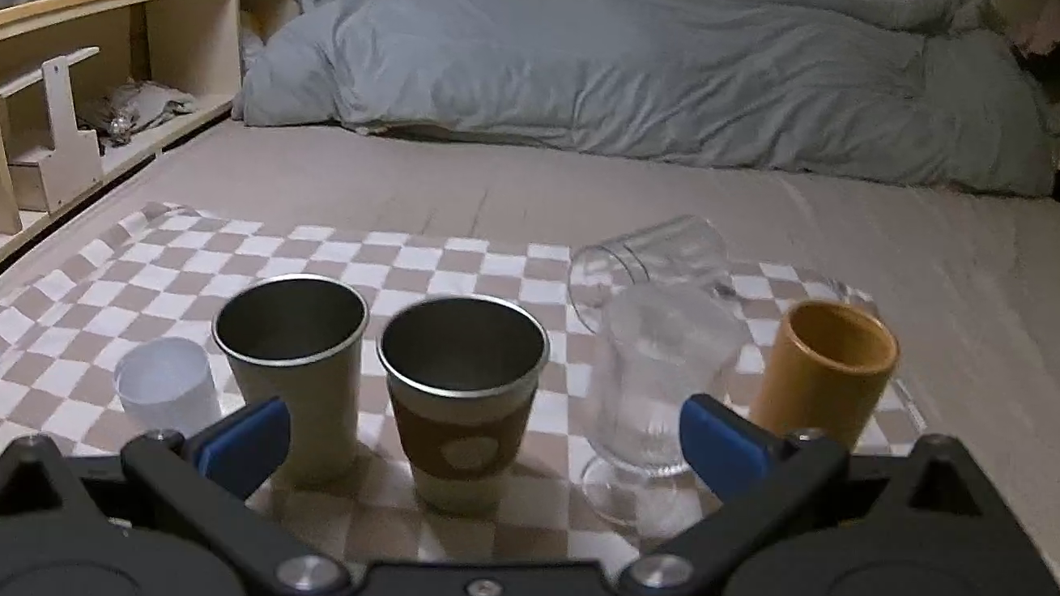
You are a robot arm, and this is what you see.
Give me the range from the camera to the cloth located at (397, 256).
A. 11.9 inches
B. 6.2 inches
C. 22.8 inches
C
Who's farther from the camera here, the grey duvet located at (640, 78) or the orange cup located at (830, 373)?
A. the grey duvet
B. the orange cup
A
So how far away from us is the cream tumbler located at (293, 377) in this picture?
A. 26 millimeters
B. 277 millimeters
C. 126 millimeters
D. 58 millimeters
B
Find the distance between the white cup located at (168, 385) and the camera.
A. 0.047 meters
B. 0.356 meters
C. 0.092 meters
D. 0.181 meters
B
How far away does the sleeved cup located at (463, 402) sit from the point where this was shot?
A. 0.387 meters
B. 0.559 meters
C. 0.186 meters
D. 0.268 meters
D
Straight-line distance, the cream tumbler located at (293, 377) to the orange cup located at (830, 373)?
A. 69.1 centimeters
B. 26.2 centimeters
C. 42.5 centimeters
B
